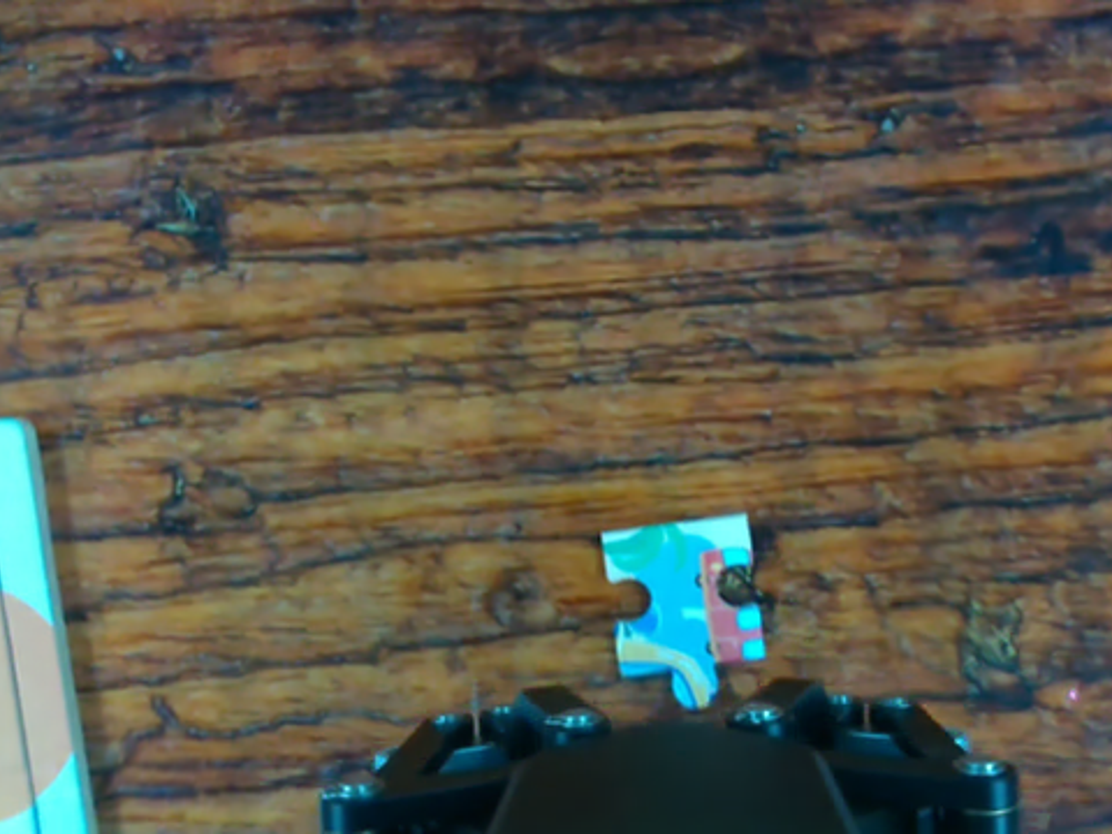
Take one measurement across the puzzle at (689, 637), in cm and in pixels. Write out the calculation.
Physical size ≈ 5.2 cm
Edges: (674, 525), (699, 706)
Size in pixels = √((699 - 674)² + (706 - 525)²) = 183 px
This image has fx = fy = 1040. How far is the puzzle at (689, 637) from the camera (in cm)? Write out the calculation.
Depth = focal length · physical size / size in pixels = 1040 · 5.2 / 183 = 29.6 cm
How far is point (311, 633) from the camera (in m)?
0.29
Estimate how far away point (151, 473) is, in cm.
29.0
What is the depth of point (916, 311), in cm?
29.3
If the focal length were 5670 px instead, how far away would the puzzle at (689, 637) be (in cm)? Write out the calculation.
Depth = focal length · physical size / size in pixels = 5670 · 5.2 / 183 = 161.1 cm
